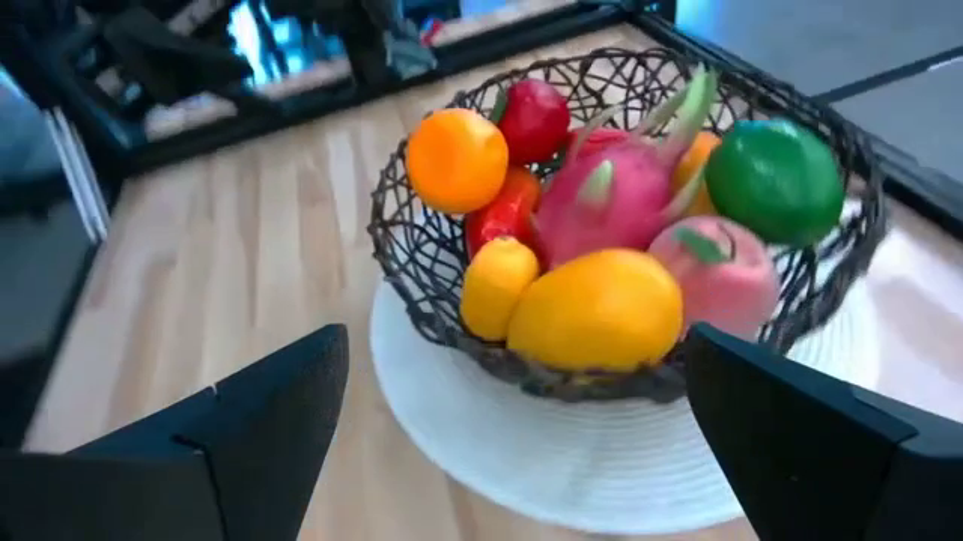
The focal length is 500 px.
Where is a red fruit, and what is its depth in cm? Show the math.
Location: (533, 117)
Endpoints: (516, 83), (550, 158)
Span in pixels = √((550 − 516)² + (158 − 83)²) = 82 px
Physical span ≈ 6.1 cm
Distance = focal length × physical span / span in pixels = 500 × 6.1 / 82 = 37.2 cm
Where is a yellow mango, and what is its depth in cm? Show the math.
Location: (596, 320)
Endpoints: (515, 311), (682, 311)
Span in pixels = 682 − 515 = 167 px
Physical span ≈ 9.2 cm
Distance = focal length × physical span / span in pixels = 500 × 9.2 / 167 = 27.5 cm
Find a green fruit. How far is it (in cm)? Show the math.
Location: (774, 182)
Endpoints: (720, 145), (838, 217)
Span in pixels = √((838 − 720)² + (217 − 145)²) = 138 px
Physical span ≈ 7.7 cm
Distance = focal length × physical span / span in pixels = 500 × 7.7 / 138 = 27.9 cm
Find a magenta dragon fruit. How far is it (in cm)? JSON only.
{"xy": [610, 205], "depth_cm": 29.9}
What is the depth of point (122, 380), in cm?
41.0
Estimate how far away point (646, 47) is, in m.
0.609
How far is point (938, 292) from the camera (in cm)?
32.5
